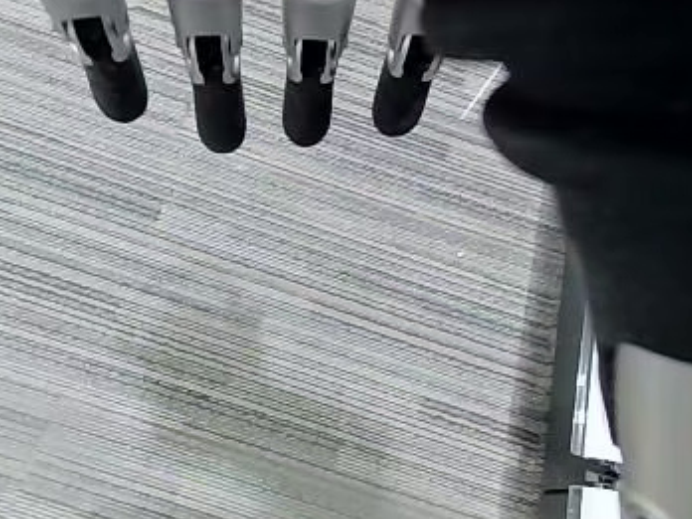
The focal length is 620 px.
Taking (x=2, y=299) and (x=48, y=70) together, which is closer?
(x=2, y=299)

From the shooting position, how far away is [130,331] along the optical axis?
56.0cm

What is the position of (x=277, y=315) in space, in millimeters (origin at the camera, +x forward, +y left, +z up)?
(596, 67, -54)

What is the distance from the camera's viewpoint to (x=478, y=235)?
0.674 meters

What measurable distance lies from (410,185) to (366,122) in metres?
0.086

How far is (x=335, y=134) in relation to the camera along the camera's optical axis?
2.206 ft

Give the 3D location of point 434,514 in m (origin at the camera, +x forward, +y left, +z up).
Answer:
(0.571, -0.078, -0.229)

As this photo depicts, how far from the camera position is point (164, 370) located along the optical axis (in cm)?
55.7

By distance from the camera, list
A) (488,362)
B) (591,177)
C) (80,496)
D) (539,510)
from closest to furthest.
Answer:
(591,177) → (80,496) → (539,510) → (488,362)

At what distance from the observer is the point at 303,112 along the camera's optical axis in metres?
0.174

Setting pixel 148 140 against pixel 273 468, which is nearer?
pixel 273 468

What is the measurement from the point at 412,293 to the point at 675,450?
572mm

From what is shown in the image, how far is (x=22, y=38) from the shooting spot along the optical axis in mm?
627

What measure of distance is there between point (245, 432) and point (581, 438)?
0.275 meters

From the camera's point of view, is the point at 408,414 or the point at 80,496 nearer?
the point at 80,496

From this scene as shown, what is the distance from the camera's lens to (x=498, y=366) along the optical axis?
0.630m

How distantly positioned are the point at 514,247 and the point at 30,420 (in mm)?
500

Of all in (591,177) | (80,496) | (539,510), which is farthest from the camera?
(539,510)

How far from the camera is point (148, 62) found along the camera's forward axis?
0.646 metres

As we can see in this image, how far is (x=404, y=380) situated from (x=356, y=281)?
10.7cm

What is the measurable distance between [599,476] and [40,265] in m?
0.499

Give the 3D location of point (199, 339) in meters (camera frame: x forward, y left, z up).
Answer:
(0.572, 0.138, -0.075)

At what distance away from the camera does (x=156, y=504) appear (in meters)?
0.523
